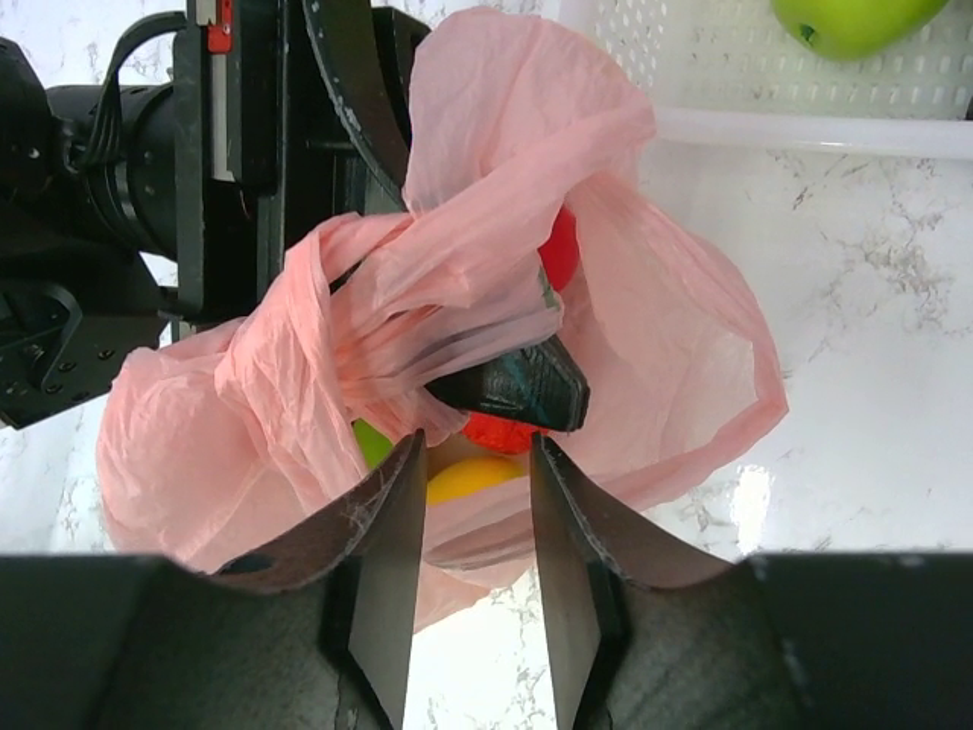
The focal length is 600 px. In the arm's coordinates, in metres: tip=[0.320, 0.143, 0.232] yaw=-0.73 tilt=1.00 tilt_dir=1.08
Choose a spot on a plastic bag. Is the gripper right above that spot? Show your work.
Plastic bag: pixel (228, 441)
Spot straight below the gripper: (608, 431)
Gap right in the image ≈ -0.065 m
Gap up in the image ≈ 0.002 m
Image right, in the arm's axes = (cos(yaw), sin(yaw)) = (cos(-0.73), sin(-0.73)) = (0.745, -0.667)
Image up, in the arm's axes = (-sin(yaw), cos(yaw)) = (0.667, 0.745)
Move = gap right × image right + gap up × image up = -0.065 × (0.745, -0.667) + 0.002 × (0.667, 0.745) = (-0.047, 0.045) m
New position = tip + move = (0.320, 0.143) + (-0.047, 0.045) = (0.273, 0.188) m
Distance to move = √((-0.047)² + 0.045²) = 0.065 m
Lined up (within 0.02 m)? 0.065 ≥ 0.02, so no
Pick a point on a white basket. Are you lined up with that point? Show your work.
White basket: pixel (727, 79)
Spot straight below the gripper: (608, 431)
Gap right in the image ≈ 0.076 m
Gap up in the image ≈ 0.202 m
Image right, in the arm's axes = (cos(yaw), sin(yaw)) = (cos(-0.73), sin(-0.73)) = (0.745, -0.667)
Image up, in the arm's axes = (-sin(yaw), cos(yaw)) = (0.667, 0.745)
Move = gap right × image right + gap up × image up = 0.076 × (0.745, -0.667) + 0.202 × (0.667, 0.745) = (0.191, 0.100) m
New position = tip + move = (0.320, 0.143) + (0.191, 0.100) = (0.511, 0.243) m
Distance to move = √(0.191² + 0.100²) = 0.216 m
Lined up (within 0.02 m)? 0.216 ≥ 0.02, so no
